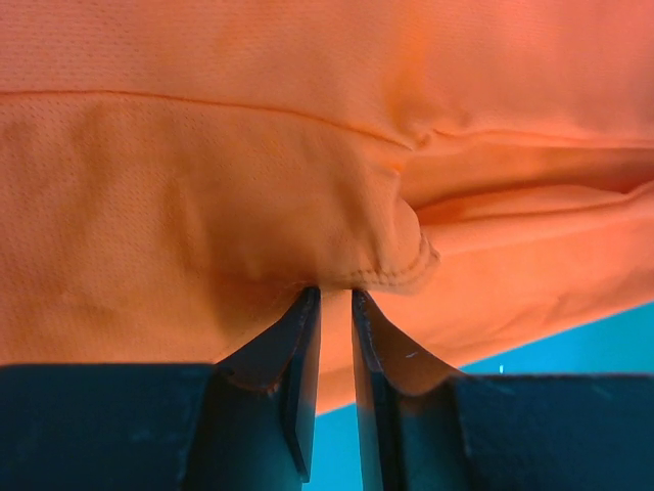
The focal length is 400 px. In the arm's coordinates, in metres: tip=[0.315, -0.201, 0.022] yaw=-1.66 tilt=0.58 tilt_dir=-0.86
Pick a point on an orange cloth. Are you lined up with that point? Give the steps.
Orange cloth: pixel (209, 158)
Going straight down, the gripper lands at: (334, 297)
Gap right in the image: about -0.037 m
Gap up in the image: about 0.058 m
Image right, in the arm's axes = (cos(yaw), sin(yaw)) = (cos(-1.66), sin(-1.66)) = (-0.089, -0.996)
Image up, in the arm's axes = (-sin(yaw), cos(yaw)) = (0.996, -0.089)
Move = gap right * image right + gap up * image up = -0.037 * (-0.089, -0.996) + 0.058 * (0.996, -0.089) = (0.061, 0.032) m
New position = tip + move = (0.315, -0.201) + (0.061, 0.032) = (0.376, -0.169) m
Length of the move = sqrt(0.061^2 + 0.032^2) = 0.069 m
Lined up (within 0.02 m)? 0.069 >= 0.02, so no
